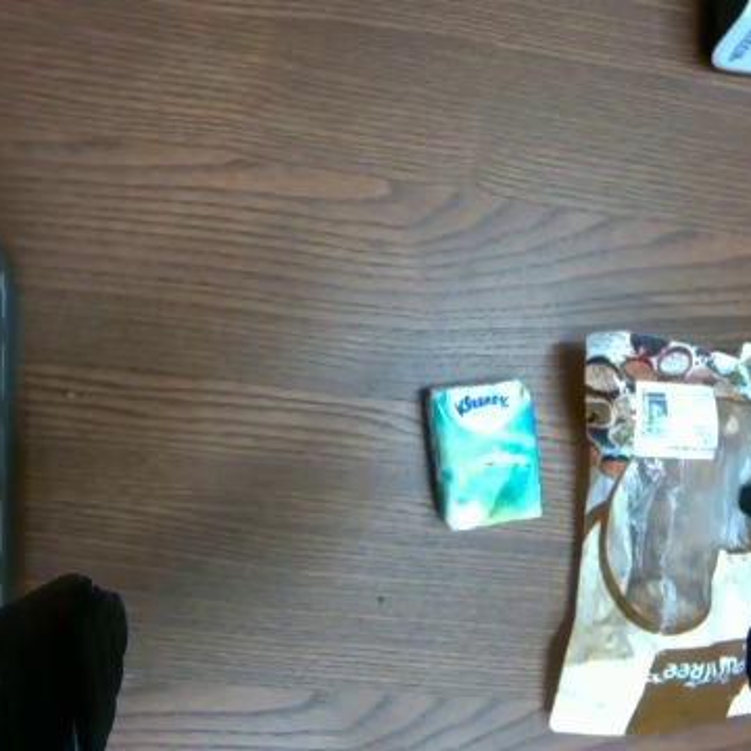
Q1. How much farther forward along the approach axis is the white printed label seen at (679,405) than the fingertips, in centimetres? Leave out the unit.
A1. 26.8

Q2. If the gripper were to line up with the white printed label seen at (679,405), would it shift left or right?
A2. right

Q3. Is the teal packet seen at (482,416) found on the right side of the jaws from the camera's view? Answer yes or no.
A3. Yes

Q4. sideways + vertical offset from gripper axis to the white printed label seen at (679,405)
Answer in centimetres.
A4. right 14.1; down 11.2

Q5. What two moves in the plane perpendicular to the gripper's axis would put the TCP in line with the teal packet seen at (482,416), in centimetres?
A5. right 2.8; down 10.4

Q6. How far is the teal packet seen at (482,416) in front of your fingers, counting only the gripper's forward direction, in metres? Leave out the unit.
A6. 0.241

